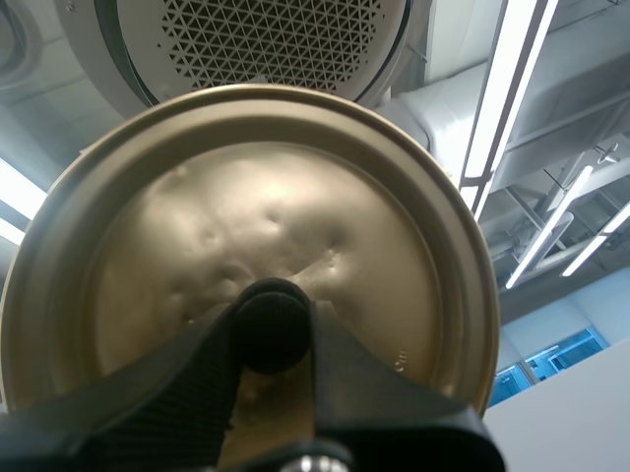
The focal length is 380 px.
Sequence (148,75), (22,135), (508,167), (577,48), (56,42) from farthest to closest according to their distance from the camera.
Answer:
(508,167)
(577,48)
(22,135)
(56,42)
(148,75)

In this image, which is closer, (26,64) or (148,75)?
(148,75)

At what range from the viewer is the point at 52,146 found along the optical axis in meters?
1.704

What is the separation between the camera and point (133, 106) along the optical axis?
858mm

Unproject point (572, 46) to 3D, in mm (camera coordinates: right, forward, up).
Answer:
(1544, 2335, 1163)

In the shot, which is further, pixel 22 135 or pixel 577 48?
pixel 577 48

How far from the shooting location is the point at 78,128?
1.686m

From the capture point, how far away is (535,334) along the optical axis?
5.532 m

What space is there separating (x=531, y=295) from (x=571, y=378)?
6.202m

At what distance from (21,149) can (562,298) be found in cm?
645.5

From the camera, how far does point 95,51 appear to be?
29.24 inches

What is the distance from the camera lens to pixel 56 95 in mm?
1555

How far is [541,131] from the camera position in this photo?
2.872 meters

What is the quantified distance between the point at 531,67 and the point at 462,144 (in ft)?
2.266

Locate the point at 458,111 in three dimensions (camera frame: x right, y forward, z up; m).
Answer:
(0.838, 2.346, 0.760)

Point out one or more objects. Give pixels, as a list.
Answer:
- lid (245, 215)

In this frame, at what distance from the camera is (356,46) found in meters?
0.975

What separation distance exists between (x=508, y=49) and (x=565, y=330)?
16.585ft
